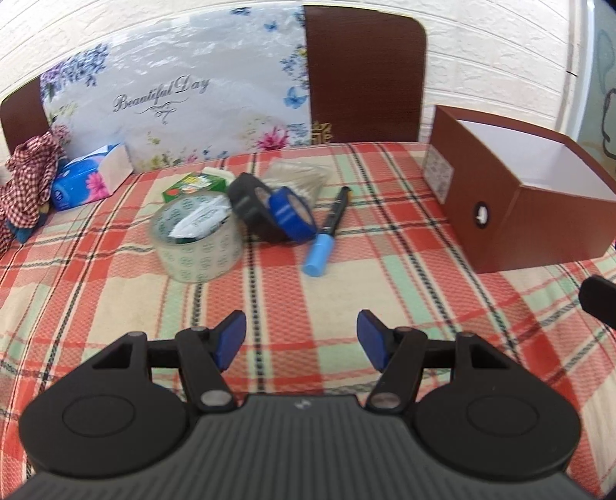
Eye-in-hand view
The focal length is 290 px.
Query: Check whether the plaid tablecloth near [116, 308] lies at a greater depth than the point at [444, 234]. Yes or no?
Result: No
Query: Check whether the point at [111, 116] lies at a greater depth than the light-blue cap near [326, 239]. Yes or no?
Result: Yes
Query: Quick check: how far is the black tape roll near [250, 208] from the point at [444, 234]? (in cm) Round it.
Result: Around 21 cm.
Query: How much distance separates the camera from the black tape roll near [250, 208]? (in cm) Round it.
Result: The depth is 24 cm.
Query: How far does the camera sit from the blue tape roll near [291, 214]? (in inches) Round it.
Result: I'd say 10 in.
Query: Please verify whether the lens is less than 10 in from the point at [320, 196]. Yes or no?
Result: No
